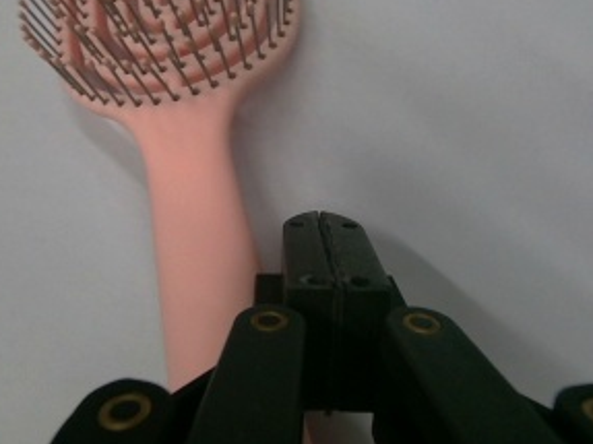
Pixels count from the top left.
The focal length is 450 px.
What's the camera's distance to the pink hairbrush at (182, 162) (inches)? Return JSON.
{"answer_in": 4.1}
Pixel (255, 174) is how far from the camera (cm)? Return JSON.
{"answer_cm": 12.0}
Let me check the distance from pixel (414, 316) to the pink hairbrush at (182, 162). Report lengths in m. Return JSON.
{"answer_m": 0.062}
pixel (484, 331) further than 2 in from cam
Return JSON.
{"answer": true}
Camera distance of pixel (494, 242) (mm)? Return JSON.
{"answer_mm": 113}
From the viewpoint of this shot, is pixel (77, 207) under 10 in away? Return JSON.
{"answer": true}
